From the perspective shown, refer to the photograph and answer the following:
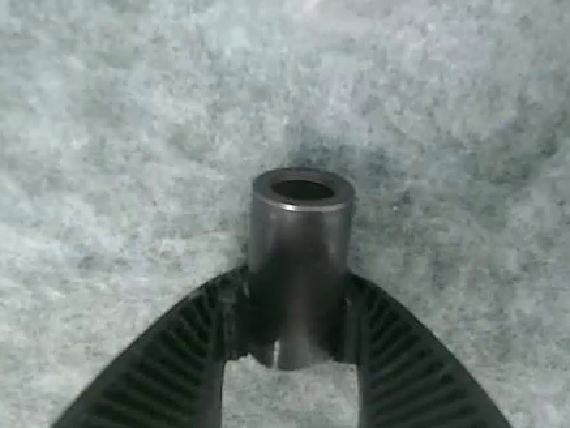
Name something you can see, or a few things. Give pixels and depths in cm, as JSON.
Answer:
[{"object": "upright dark sleeve", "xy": [303, 257], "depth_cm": 10.2}]

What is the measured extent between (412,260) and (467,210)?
1.5 centimetres

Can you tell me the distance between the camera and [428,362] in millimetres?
96

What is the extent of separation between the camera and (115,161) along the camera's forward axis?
0.387ft

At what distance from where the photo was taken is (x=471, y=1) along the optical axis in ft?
0.35

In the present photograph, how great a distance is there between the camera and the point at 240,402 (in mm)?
133

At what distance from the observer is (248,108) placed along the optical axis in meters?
0.11

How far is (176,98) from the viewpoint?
114 millimetres

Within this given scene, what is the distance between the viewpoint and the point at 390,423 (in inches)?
3.41

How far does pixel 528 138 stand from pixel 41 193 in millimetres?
97

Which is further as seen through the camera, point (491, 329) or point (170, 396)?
point (491, 329)

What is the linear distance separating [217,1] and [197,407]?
70 millimetres

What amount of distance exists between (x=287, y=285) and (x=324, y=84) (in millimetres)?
39

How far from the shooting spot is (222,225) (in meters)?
0.12

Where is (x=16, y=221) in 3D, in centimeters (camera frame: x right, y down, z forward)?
(-5.3, 0.1, 12.2)

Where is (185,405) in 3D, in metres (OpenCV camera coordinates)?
(-0.015, 0.029, 0.091)
